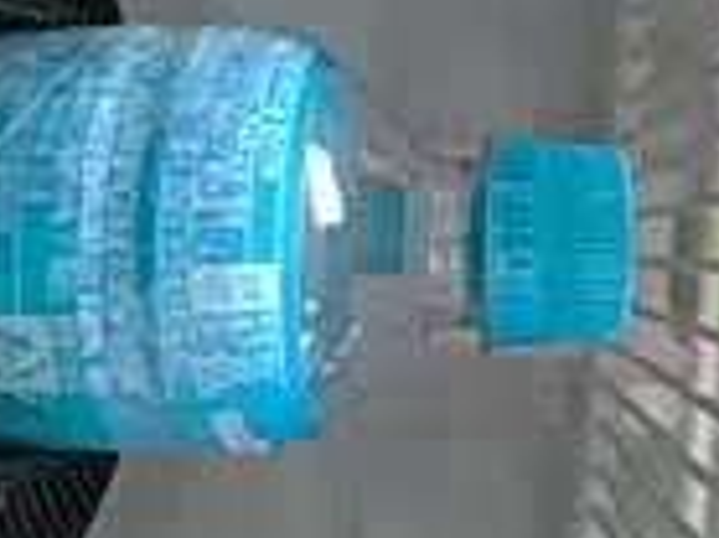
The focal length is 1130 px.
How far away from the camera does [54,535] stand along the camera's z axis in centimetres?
17.2

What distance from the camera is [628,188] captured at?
0.176 m

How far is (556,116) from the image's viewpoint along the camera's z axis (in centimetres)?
47.2

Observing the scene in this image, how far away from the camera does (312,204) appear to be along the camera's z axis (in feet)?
0.522

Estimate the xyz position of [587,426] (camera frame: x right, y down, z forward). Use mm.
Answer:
(96, 66, 465)

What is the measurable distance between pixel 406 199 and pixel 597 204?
0.030 m

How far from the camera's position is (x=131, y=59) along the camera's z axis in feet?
0.540

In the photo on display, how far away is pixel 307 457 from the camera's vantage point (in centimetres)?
48.5

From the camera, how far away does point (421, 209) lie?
0.576 feet

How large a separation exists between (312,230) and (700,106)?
17.8 cm

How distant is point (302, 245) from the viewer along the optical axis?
0.518 feet

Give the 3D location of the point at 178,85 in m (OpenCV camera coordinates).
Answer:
(-0.025, -0.026, 0.161)

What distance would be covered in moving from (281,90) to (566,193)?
0.048 metres

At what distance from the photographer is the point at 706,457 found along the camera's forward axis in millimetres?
291

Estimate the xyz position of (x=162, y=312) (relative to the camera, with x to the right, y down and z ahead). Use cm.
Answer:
(-2.6, 0.6, 15.9)
